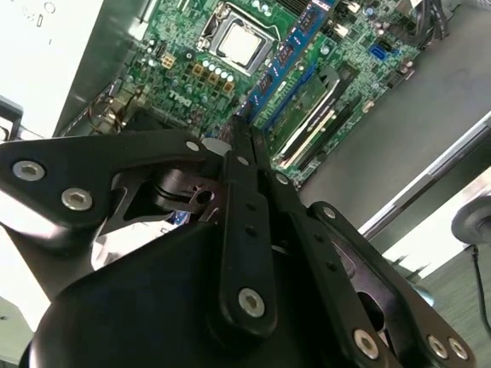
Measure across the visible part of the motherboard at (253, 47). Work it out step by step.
Real size ≈ 25.0 cm
Endpoints: (153, 14), (384, 92)
Apparent size = √((384 - 153)² + (92 - 14)²) = 244 px
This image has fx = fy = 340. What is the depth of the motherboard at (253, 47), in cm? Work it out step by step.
Distance from the camera = focal length × real size / apparent size = 340 × 25.0 / 244 = 34.8 cm
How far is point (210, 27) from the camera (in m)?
0.330
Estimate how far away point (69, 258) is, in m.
0.075
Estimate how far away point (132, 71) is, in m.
0.362
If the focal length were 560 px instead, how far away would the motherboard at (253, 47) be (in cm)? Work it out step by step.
Distance from the camera = focal length × real size / apparent size = 560 × 25.0 / 244 = 57.4 cm
